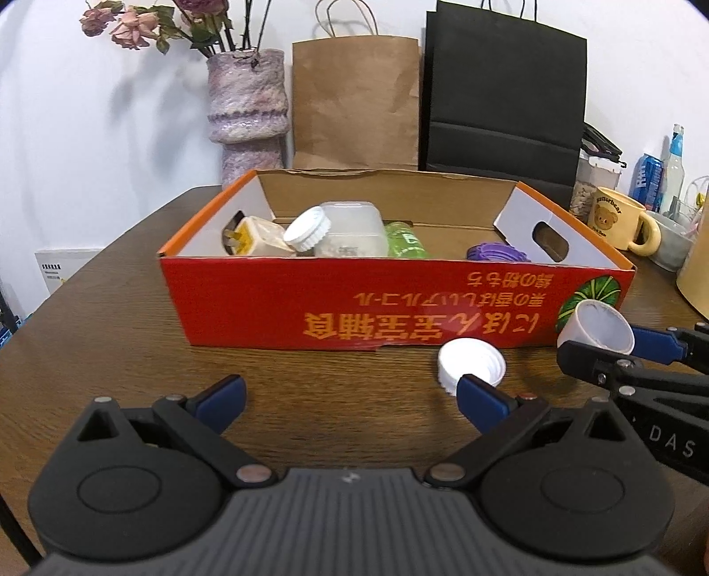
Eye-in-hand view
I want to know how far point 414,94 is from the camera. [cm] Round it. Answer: 44 cm from the camera.
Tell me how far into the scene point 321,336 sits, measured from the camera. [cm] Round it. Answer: Close to 21 cm.
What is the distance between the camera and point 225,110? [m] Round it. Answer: The depth is 0.41 m.
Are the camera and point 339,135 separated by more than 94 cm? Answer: nope
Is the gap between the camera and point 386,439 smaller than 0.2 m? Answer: yep
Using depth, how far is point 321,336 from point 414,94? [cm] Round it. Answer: Roughly 43 cm.
